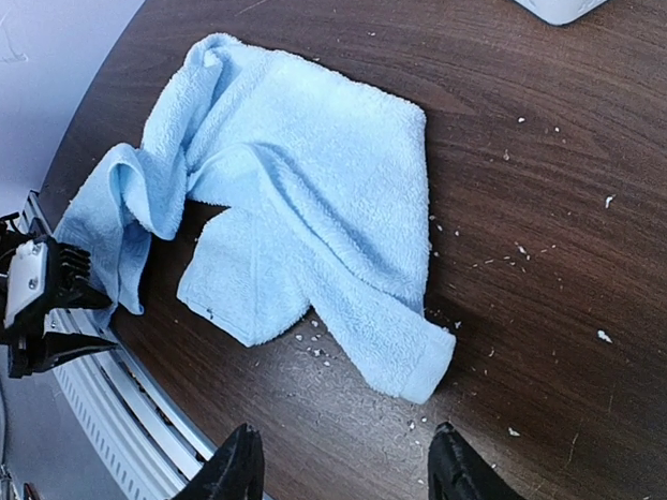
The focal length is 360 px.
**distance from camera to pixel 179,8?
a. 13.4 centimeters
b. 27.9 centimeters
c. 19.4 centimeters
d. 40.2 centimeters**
d

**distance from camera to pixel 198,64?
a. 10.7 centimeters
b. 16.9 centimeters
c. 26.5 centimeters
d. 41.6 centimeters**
c

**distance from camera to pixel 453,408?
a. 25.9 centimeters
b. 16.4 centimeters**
b

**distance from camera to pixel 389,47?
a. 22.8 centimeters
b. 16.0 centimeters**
a

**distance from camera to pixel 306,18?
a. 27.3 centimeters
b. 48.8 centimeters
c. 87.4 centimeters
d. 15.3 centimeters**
a

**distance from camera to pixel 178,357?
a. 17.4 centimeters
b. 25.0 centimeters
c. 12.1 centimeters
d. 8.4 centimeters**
b

